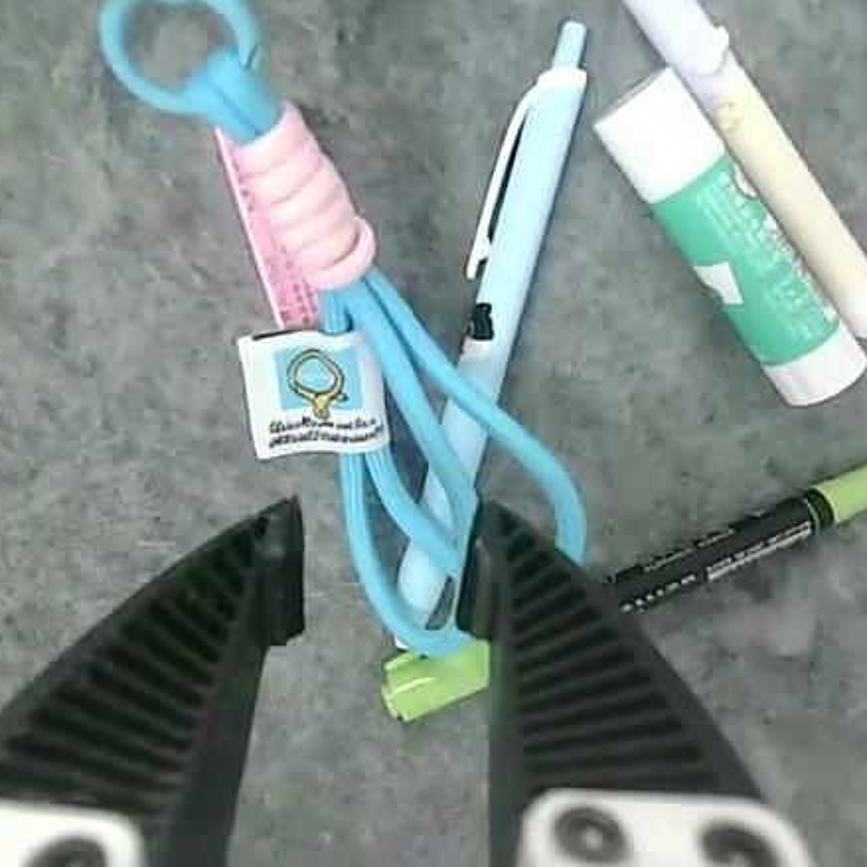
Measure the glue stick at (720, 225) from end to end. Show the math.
True size ≈ 8.2 cm
Edges: (628, 93), (836, 393)
Size in pixels = √((836 − 628)² + (393 − 93)²) = 365 px
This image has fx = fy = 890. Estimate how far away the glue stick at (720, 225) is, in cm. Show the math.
Distance from the camera = focal length × true size ÷ size in pixels = 890 × 8.2 ÷ 365 = 20.0 cm
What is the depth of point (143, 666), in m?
0.096
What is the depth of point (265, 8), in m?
0.192
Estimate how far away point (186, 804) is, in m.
0.082
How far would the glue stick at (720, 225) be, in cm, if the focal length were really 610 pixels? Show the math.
Distance from the camera = focal length × true size ÷ size in pixels = 610 × 8.2 ÷ 365 = 13.7 cm
